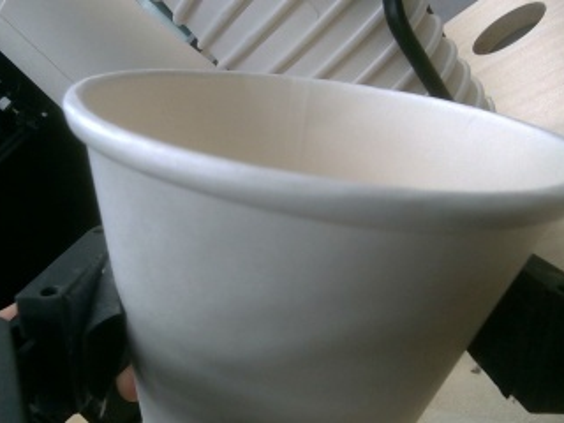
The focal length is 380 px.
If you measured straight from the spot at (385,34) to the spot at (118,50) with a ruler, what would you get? 0.123 m
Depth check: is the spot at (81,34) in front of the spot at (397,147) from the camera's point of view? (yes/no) No
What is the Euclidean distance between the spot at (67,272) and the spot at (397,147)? 0.075 m
